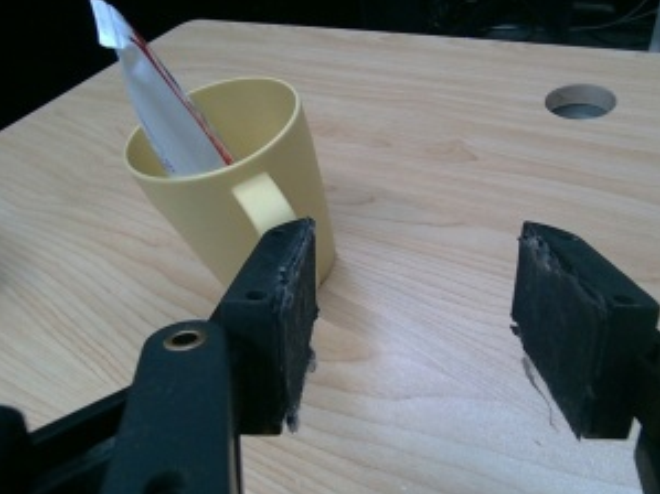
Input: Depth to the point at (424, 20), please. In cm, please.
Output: roughly 161.3 cm
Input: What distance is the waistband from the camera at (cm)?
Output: No waistband in view, so I can't say.
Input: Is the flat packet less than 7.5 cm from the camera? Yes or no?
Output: no
